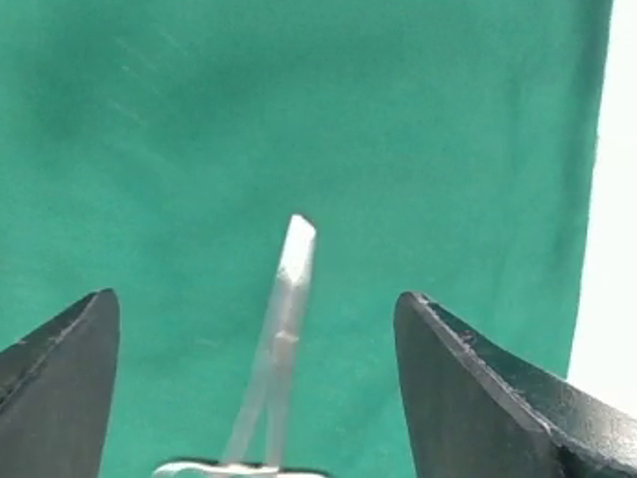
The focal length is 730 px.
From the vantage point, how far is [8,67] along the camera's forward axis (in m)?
0.202

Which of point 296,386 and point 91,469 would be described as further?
point 296,386

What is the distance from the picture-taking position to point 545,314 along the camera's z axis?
266 millimetres

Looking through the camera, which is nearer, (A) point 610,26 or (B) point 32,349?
(B) point 32,349

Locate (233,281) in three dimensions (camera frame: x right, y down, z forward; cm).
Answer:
(-2.9, 1.4, 24.6)

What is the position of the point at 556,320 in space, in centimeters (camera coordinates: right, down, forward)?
(8.5, 2.9, 26.9)

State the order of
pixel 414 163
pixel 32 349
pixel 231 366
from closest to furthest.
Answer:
pixel 32 349 < pixel 414 163 < pixel 231 366

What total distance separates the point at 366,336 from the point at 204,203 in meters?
0.078

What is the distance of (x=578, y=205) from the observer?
24.5 cm

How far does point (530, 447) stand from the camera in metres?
0.078

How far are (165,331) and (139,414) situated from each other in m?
0.041

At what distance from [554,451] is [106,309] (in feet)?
0.294

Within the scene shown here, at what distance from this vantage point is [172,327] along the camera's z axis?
0.253 meters

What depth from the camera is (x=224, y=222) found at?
0.769 ft

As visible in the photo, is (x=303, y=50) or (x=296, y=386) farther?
(x=296, y=386)

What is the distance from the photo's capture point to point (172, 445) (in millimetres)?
281

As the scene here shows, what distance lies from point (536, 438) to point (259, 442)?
219mm

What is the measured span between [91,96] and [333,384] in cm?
13.6

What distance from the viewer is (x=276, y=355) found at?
264 mm

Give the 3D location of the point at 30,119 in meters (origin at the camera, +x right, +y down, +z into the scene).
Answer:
(-0.086, -0.036, 0.211)

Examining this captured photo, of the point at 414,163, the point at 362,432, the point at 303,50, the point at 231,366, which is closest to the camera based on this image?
the point at 303,50

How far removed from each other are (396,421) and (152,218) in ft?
0.413

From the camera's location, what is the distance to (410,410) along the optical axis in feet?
0.456
